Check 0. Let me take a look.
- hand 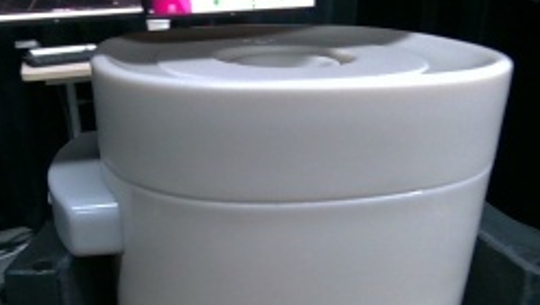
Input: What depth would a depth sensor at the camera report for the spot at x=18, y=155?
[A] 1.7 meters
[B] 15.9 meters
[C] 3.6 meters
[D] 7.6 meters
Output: [A] 1.7 meters
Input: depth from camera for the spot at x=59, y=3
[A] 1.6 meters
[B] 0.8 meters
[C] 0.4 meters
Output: [A] 1.6 meters
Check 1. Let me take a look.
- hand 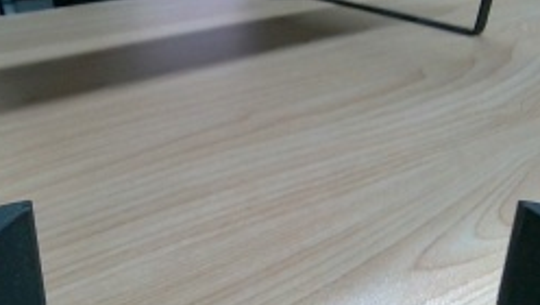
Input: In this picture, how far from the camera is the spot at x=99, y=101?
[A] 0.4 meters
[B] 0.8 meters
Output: [A] 0.4 meters
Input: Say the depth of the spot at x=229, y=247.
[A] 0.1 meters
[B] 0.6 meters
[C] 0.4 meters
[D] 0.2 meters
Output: [D] 0.2 meters
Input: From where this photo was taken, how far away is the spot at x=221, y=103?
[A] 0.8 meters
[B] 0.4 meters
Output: [B] 0.4 meters
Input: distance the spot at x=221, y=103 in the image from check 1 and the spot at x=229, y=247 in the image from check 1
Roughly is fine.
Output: 0.2 meters
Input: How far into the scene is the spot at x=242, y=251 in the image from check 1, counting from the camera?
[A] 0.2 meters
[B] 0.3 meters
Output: [A] 0.2 meters
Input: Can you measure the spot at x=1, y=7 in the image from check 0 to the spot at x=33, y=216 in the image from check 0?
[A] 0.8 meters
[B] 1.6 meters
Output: [A] 0.8 meters
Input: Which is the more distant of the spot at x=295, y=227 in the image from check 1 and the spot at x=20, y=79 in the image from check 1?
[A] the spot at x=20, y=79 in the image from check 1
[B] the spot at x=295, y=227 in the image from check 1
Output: [A] the spot at x=20, y=79 in the image from check 1
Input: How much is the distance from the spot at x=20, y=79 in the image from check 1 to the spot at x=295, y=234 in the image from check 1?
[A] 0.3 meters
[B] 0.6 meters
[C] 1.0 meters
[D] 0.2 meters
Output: [A] 0.3 meters
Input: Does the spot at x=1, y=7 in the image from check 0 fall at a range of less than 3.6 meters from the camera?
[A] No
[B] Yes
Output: [B] Yes
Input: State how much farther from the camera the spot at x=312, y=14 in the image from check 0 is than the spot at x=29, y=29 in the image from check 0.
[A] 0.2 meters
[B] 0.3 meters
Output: [B] 0.3 meters
